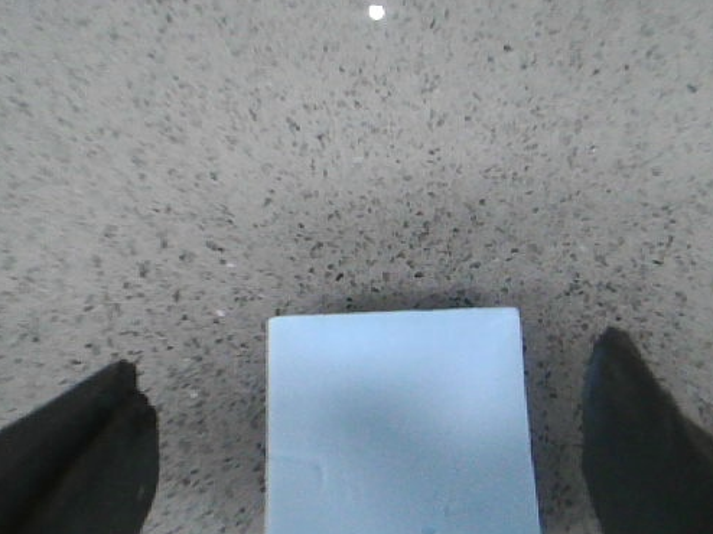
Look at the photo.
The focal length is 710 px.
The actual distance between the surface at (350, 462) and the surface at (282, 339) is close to 3 cm.
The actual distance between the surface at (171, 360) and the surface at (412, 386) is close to 10 cm.
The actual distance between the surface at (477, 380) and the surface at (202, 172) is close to 13 cm.
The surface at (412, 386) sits 16 cm from the camera.
